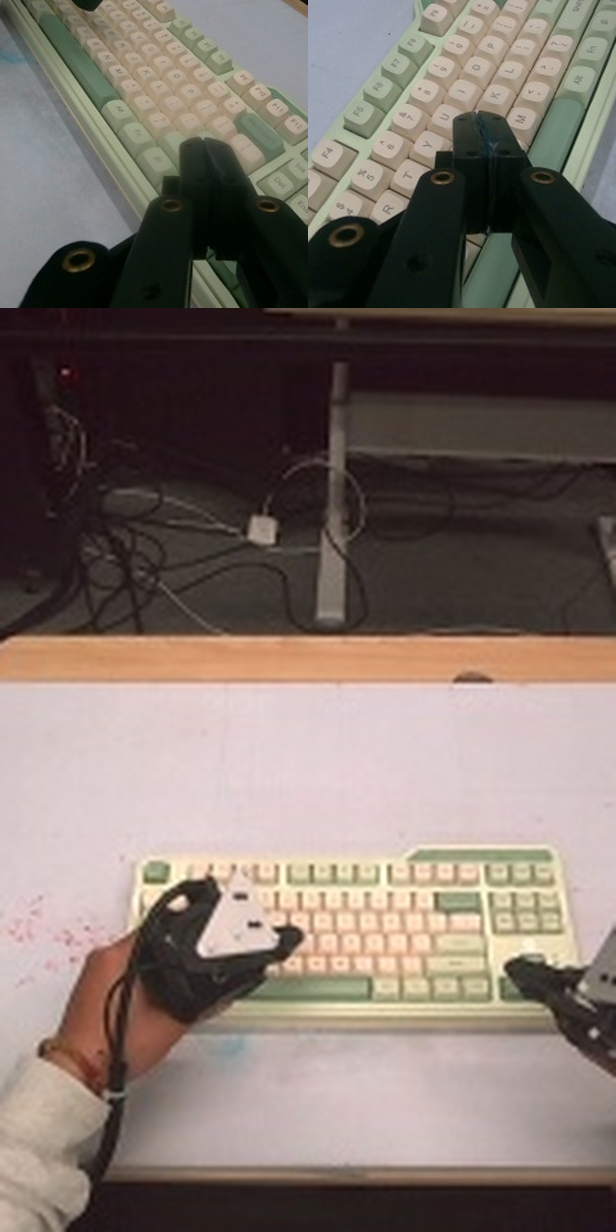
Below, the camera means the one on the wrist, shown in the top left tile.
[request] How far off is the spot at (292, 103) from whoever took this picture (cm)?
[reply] About 21.9cm.
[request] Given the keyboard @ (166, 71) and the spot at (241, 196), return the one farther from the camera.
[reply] The keyboard @ (166, 71).
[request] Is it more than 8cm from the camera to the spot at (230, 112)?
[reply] Yes.
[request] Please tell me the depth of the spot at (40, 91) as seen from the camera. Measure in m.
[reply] About 0.232m.
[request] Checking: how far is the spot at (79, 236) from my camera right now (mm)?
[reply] About 165mm.
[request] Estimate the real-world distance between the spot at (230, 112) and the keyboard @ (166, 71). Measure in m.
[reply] About 0.063m.
